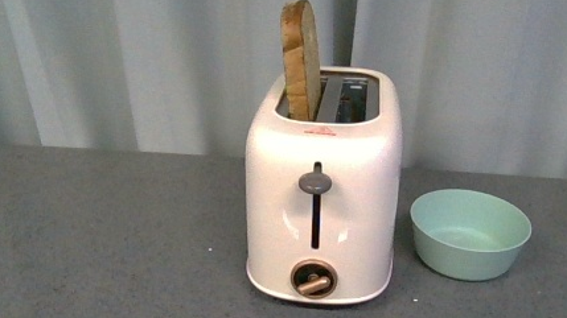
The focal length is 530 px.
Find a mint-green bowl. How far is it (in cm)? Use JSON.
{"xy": [472, 232], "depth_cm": 58.5}
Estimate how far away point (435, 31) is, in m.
0.65
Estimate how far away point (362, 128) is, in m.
0.41
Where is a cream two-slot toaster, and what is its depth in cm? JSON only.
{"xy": [323, 178], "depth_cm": 38.1}
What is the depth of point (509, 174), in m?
0.74
